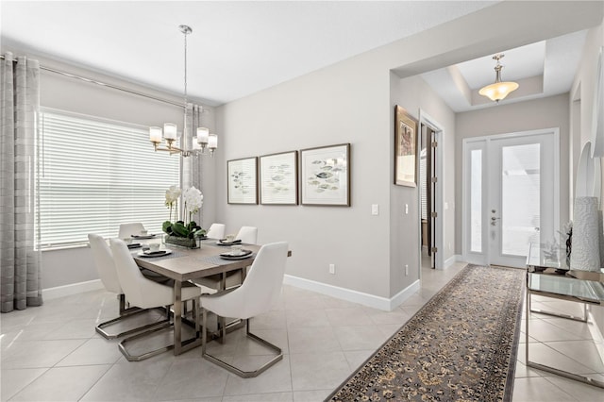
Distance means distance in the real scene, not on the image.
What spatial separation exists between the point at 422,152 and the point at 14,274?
21.1 feet

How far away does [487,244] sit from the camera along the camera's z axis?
16.8 feet

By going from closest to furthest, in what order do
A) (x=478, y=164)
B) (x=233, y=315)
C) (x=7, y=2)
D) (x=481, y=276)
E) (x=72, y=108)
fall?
(x=233, y=315) → (x=7, y=2) → (x=72, y=108) → (x=481, y=276) → (x=478, y=164)

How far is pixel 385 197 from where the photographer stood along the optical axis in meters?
3.15

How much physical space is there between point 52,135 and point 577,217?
5196mm

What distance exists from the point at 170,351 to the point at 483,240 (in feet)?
16.8

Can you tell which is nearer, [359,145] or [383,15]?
[383,15]

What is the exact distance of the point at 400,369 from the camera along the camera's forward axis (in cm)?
205

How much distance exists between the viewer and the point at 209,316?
3006mm

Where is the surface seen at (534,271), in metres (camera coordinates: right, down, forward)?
(1.68, 0.51, 2.12)

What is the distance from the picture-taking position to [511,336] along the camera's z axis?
252cm

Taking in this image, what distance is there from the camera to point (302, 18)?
269cm

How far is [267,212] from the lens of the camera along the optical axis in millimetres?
4375

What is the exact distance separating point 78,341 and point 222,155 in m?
3.35

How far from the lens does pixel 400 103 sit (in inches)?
133

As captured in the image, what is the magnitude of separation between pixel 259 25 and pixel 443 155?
11.6 ft

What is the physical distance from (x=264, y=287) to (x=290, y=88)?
9.62 ft

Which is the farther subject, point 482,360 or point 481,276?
point 481,276

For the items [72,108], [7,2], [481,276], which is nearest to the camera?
[7,2]

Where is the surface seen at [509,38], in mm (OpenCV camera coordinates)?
(1776, -1396, 2521)

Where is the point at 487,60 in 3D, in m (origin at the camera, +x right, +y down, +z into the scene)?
(2.47, -1.87, 3.92)

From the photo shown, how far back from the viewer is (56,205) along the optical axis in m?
3.55

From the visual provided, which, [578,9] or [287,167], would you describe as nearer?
[578,9]
